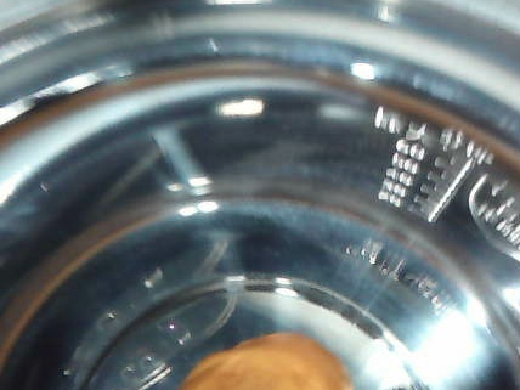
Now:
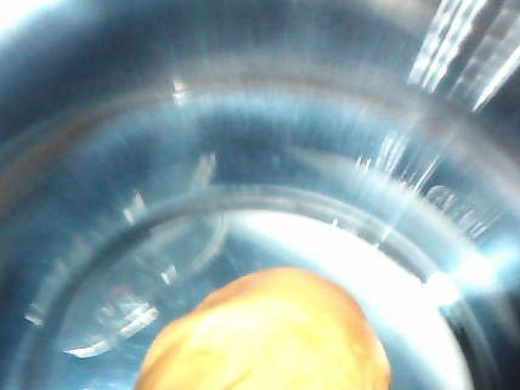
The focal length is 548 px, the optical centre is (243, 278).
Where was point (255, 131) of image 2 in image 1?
[262, 233]
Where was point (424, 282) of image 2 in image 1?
[393, 354]
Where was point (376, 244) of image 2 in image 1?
[354, 323]
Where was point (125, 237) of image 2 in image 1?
[157, 310]
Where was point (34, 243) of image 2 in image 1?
[85, 314]
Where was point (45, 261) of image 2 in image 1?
[93, 328]
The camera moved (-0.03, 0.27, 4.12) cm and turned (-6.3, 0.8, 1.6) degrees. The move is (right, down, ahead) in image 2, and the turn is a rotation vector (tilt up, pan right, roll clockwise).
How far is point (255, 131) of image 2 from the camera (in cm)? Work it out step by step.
In image 1: (262, 233)
Lens distortion: small
With the camera's turn undone = (262, 233) rotated by (6.3, -0.8, -1.6) degrees = (252, 171)
Parallax in y = 171 - 131 = 40 px
Pixels from centre = 171 - 278 = -107 px
Depth = (focal length * move down - pixels from centre * move ahead) / parallax = (548 * 0.27 - (-107) * 4.12) / 40 = (147.96 - (-440.84)) / 40 = 588.8 / 40 = 14.7 cm
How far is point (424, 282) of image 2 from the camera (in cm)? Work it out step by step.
In image 1: (393, 354)
Lens distortion: small
With the camera's turn undone = (393, 354) rotated by (6.3, -0.8, -1.6) degrees = (385, 289)
Parallax in x = 385 - 424 = -39 px
Pixels from centre = 385 - 243 = 142 px
Depth = (focal length * move right - pixels from centre * move ahead) / parallax = (548 * (-0.03) - 142 * 4.12) / (-39) = (-16.44 - 585.04) / (-39) = -601.48 / (-39) = 15.4 cm
